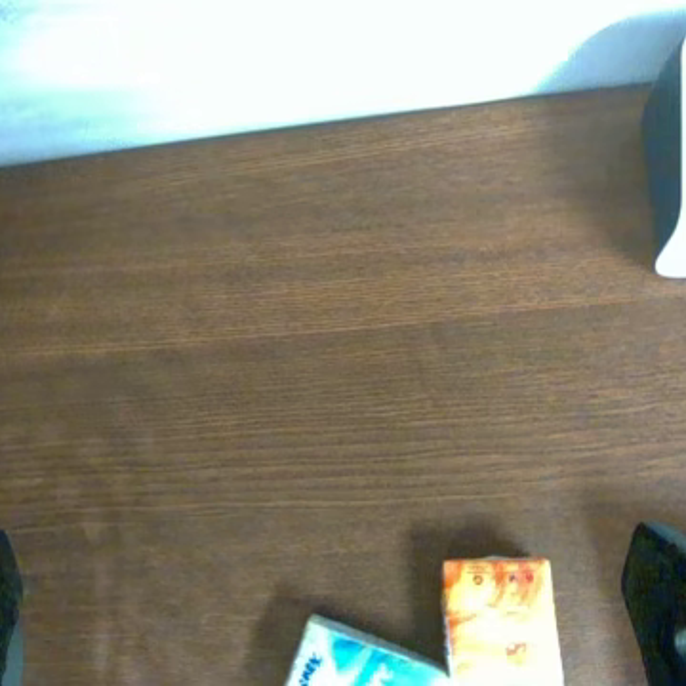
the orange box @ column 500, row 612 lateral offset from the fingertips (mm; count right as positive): 86
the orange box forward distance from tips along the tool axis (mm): 144
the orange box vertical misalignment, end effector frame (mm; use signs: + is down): 180
